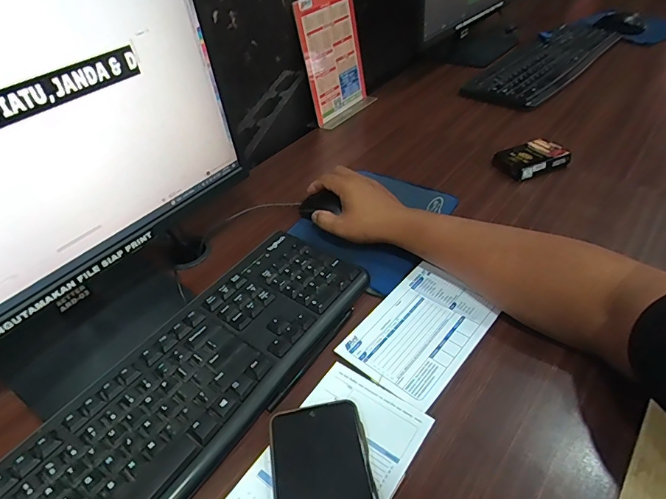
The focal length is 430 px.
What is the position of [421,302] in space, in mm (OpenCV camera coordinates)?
(98, 59, 477)

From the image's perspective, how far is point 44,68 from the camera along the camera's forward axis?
0.356m

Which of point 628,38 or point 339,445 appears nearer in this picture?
point 339,445

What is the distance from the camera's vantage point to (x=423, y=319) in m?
0.462

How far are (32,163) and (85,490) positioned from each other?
28.6 cm

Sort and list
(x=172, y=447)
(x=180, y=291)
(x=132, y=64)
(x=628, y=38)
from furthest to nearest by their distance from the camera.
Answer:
(x=628, y=38)
(x=180, y=291)
(x=132, y=64)
(x=172, y=447)

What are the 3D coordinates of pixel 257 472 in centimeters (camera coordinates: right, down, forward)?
(-6.2, 18.4, 35.3)

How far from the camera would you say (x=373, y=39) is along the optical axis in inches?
35.56

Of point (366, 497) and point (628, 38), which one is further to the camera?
point (628, 38)

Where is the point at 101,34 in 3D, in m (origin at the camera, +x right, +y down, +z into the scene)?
(-0.205, -0.191, 0.380)

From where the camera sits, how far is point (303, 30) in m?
0.723

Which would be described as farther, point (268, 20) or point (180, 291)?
point (268, 20)

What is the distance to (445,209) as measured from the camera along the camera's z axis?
597mm

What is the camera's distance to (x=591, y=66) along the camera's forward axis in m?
1.004

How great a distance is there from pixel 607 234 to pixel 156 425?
59.8 cm

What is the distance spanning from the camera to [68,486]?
1.142ft

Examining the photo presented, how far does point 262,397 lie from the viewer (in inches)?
15.52

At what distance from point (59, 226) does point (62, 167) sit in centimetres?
5.7

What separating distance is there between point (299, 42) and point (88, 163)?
1.468ft

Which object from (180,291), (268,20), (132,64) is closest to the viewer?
(132,64)

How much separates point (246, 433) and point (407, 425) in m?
0.141

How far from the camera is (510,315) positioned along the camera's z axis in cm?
44.1

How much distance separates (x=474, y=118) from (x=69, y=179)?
0.755 m
